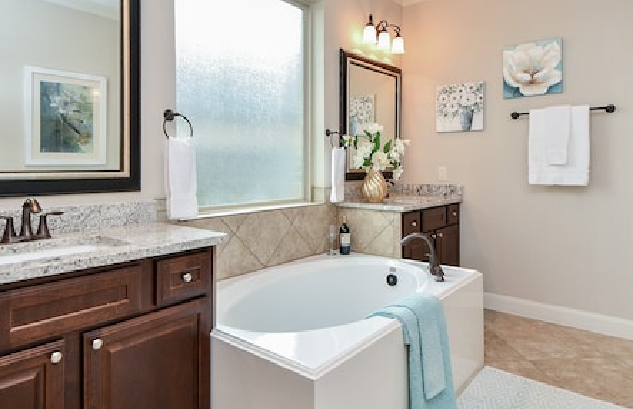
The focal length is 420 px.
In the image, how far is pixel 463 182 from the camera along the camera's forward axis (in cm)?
354

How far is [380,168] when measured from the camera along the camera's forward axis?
10.3 ft

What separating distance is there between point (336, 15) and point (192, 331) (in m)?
2.39

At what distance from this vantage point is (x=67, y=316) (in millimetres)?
1223

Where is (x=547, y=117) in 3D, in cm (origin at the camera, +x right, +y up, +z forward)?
(164, 62, 304)

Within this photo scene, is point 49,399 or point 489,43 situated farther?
point 489,43

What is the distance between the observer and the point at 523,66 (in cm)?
318

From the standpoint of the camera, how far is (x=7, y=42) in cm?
146

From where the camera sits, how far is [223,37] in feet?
7.87

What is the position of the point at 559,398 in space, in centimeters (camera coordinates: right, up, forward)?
(120, -95, 220)

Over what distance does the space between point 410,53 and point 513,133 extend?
1131 millimetres

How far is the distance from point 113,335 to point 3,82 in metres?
0.99

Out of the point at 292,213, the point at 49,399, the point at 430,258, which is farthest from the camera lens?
the point at 292,213

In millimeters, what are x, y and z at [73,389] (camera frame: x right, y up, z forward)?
(-709, -537, 1243)

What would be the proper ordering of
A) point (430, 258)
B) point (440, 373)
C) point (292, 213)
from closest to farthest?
1. point (440, 373)
2. point (430, 258)
3. point (292, 213)

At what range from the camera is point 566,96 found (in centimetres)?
305

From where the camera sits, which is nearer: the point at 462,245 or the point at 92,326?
the point at 92,326

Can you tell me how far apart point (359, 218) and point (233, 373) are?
5.41ft

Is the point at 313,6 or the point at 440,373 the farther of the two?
the point at 313,6

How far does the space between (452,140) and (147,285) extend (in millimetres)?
2846

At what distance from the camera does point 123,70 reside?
1777mm

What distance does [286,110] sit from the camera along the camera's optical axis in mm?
2842

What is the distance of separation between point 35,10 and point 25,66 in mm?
221
